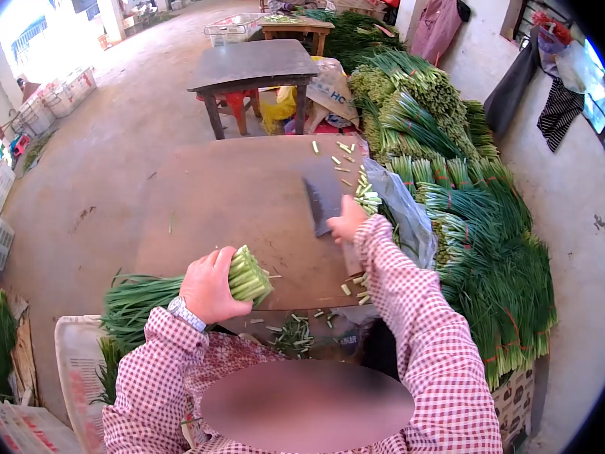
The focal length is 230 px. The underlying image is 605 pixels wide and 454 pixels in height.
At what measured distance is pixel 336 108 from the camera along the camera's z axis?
1163 mm

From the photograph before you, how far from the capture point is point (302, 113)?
1.039 meters

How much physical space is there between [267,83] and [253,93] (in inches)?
12.53

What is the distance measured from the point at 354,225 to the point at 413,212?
381mm

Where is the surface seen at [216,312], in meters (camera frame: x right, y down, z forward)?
(-0.121, 0.122, 0.298)

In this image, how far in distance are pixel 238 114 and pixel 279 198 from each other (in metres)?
0.773

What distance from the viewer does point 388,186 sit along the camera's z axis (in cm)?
76.1

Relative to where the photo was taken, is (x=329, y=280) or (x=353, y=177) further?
(x=353, y=177)

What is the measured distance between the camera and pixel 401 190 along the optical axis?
2.355 feet

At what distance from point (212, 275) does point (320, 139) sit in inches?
19.41

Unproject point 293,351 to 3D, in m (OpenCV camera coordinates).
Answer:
(-0.028, 0.444, 0.747)

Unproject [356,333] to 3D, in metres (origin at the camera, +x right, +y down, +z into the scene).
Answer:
(0.204, 0.388, 0.776)

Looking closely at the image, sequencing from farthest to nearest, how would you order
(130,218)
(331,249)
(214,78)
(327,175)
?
1. (130,218)
2. (214,78)
3. (327,175)
4. (331,249)

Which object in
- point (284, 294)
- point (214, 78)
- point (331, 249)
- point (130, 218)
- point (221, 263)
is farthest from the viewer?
point (130, 218)

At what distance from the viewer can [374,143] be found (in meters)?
1.030

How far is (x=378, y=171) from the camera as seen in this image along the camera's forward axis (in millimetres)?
779

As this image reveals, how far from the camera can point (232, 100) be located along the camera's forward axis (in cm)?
93.7

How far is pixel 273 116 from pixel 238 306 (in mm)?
1121

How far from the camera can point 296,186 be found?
1.841 feet

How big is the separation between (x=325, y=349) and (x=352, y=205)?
0.568 meters

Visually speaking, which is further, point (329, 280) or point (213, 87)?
point (213, 87)

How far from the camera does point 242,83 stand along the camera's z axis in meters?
0.801

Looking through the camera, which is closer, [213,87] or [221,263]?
[221,263]
